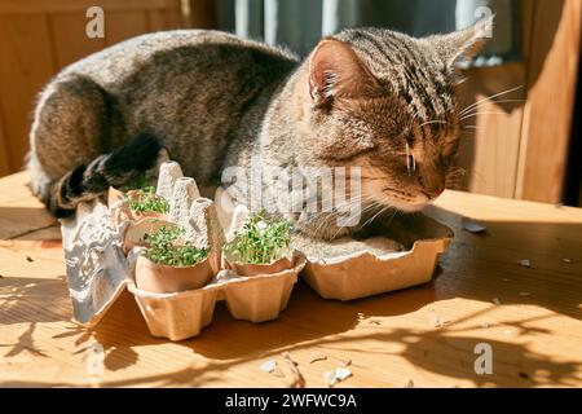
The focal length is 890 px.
- How wide is the tabby cat at [256, 114] from the gripper's point of view, in centimeters?
- 15.7 centimetres
- How much does the cardboard egg carton at [229, 286] measure along its longest side, in centimeters?
- 27.7 centimetres
- In the actual world, the cardboard egg carton at [229, 286] is how far from the tabby cat at [256, 114], in centimeters?
- 23.5 centimetres
